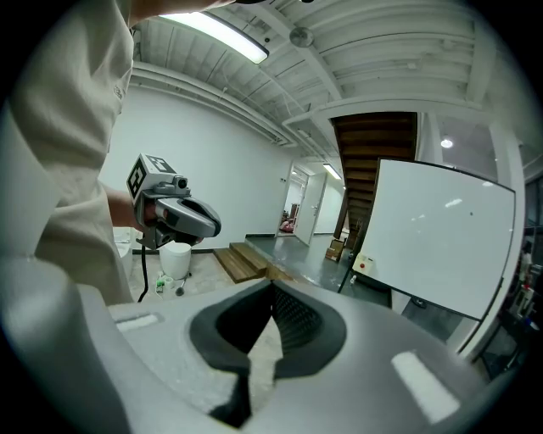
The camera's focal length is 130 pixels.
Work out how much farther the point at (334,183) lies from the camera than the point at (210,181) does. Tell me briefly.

9.5ft.

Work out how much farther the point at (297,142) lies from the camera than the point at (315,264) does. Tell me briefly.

1.2ft.

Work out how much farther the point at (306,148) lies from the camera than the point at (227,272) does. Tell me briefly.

4.1ft.

